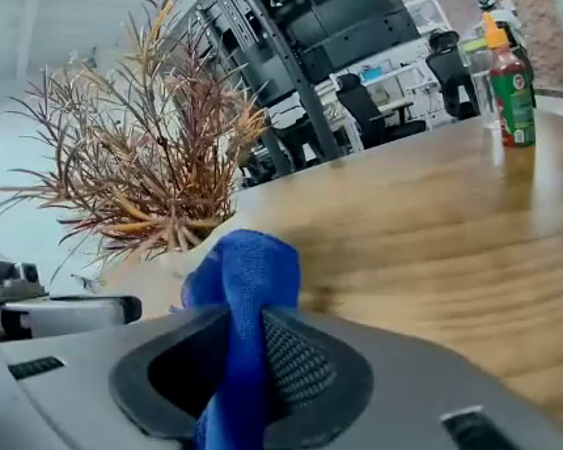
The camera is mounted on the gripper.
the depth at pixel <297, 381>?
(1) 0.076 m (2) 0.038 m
1
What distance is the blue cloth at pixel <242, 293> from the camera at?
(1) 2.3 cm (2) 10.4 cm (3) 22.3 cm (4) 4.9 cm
2
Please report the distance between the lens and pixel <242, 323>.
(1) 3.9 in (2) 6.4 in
1
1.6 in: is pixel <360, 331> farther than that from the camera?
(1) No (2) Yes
2
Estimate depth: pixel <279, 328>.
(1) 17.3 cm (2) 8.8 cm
2
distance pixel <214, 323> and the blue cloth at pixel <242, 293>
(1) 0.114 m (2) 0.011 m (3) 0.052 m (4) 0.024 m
4
